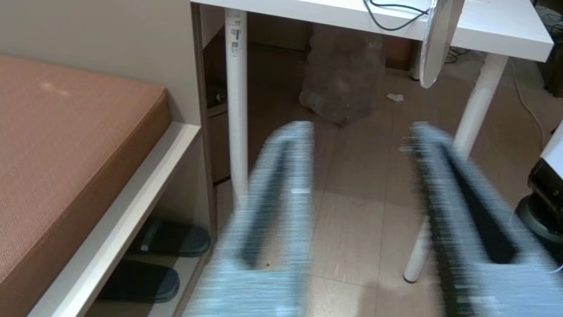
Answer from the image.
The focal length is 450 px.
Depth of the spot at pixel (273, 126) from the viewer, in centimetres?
162.3 cm
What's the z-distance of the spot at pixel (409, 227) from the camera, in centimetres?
129.4 cm
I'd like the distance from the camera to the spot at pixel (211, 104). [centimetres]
124.0 cm
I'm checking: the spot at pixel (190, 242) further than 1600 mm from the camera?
No
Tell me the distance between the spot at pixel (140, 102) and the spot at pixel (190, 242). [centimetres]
41.8 cm
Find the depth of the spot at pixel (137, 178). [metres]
0.806 m
